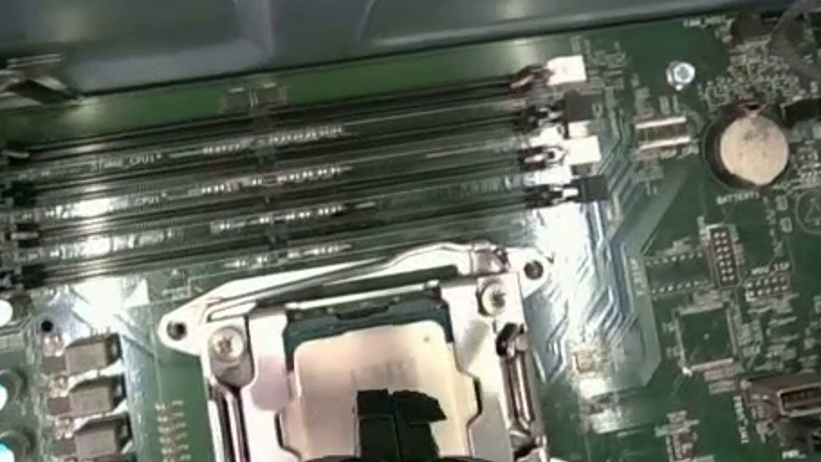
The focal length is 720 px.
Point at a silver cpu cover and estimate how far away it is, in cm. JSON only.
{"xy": [426, 320], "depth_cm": 18.1}
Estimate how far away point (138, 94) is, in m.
0.186
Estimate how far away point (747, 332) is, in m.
0.195
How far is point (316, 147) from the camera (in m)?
0.188
